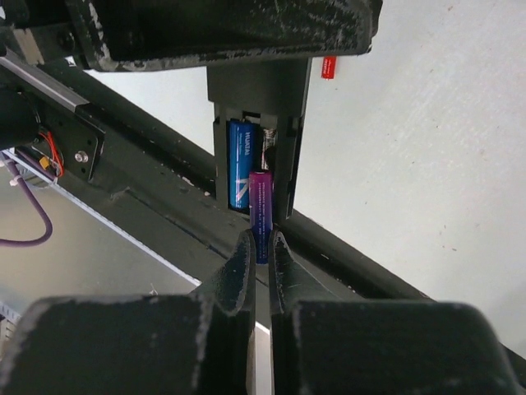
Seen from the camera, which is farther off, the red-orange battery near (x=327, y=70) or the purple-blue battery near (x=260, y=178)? It's the red-orange battery.
